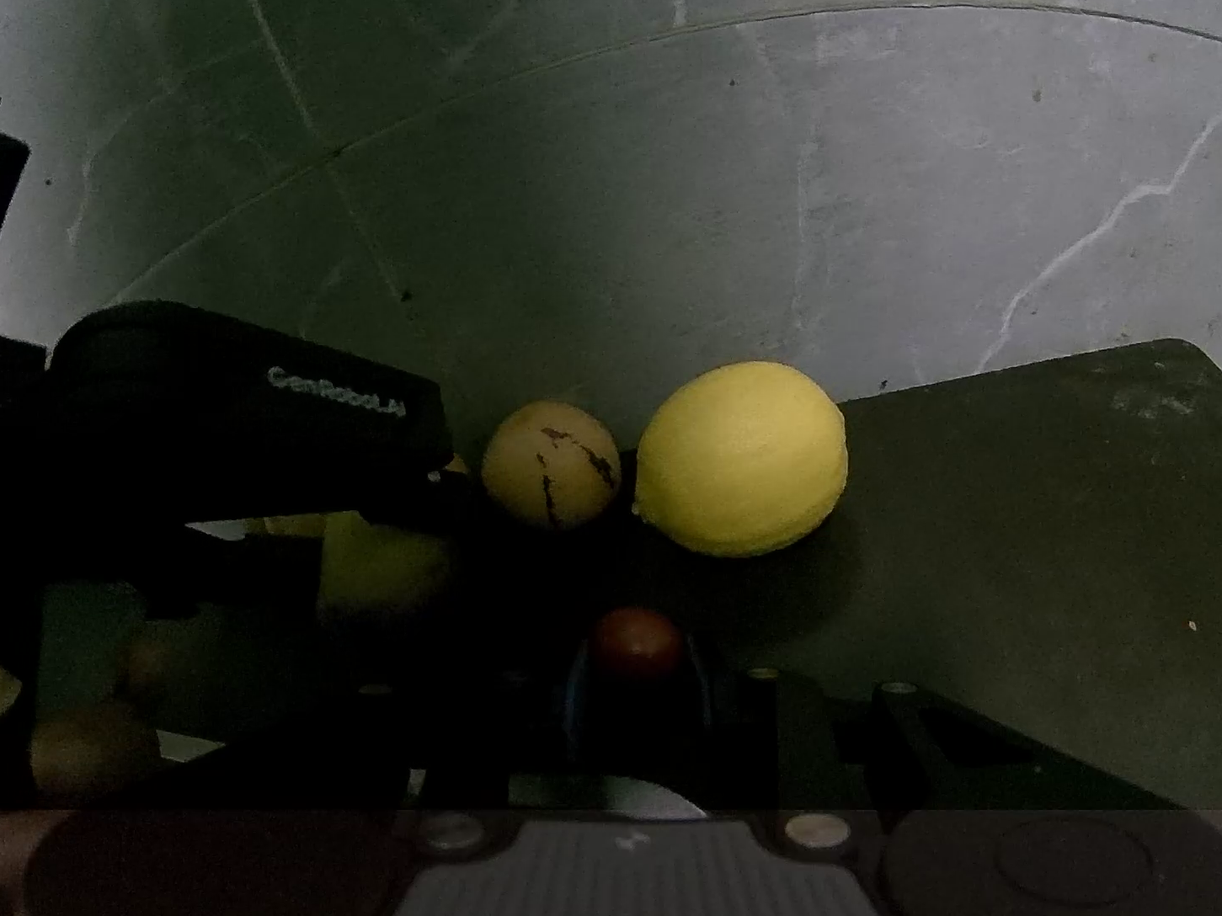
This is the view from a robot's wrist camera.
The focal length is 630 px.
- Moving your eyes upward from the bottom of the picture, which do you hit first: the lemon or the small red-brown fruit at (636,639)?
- The small red-brown fruit
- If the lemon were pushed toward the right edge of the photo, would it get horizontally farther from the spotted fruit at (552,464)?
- Yes
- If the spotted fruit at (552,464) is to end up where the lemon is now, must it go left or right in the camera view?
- Right
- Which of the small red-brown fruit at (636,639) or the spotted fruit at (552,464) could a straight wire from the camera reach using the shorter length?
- The small red-brown fruit
